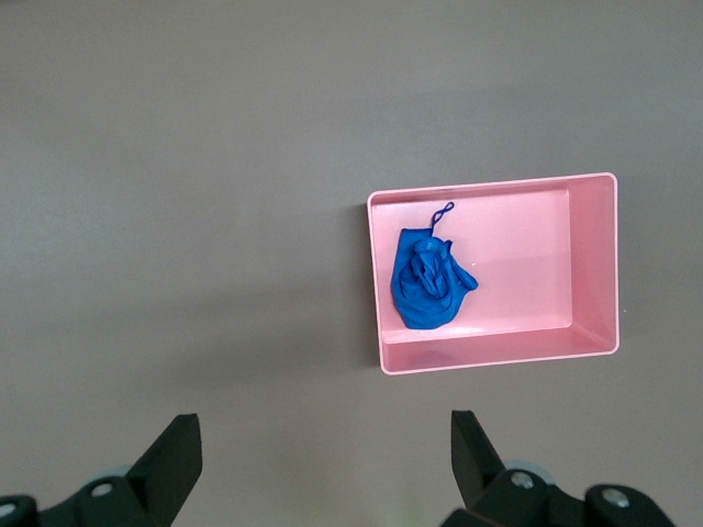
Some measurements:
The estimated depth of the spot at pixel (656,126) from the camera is 62.7 centimeters.
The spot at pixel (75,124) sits 61.1 centimeters from the camera.
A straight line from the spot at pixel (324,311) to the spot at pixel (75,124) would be 45.5 centimeters long.
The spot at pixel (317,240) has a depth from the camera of 63.9 centimeters.
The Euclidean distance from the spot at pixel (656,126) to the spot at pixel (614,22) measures 16.3 centimeters.
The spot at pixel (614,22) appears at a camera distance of 60.7 centimeters.
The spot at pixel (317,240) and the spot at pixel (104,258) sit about 32.3 centimeters from each other.
